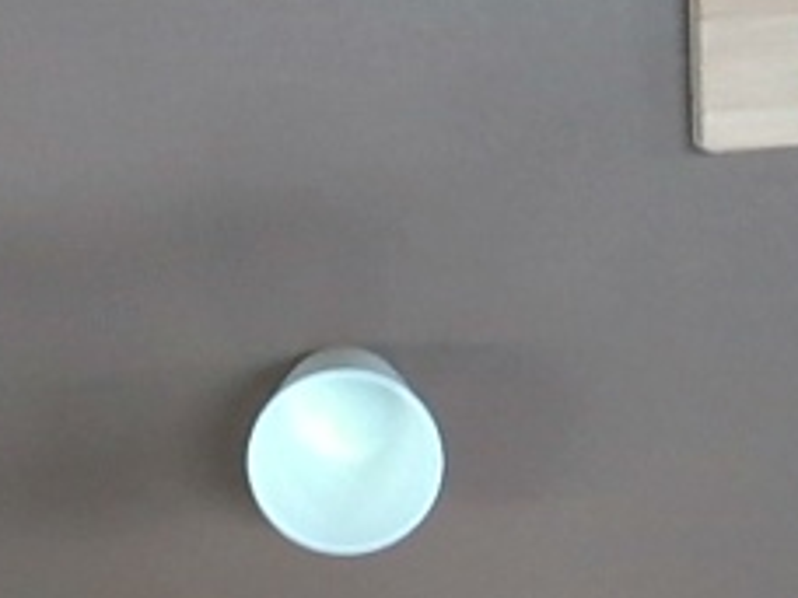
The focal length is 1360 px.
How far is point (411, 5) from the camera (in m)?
0.57
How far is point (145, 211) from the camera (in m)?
0.60
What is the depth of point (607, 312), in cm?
59.4
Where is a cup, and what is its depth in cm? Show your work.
Position in the image: (348, 449)
Endpoints: (278, 391), (414, 527)
Apparent size = √((414 − 278)² + (527 − 391)²) = 192 px
Physical size ≈ 7.7 cm
Distance = focal length × physical size / apparent size = 1360 × 7.7 / 192 = 54.5 cm
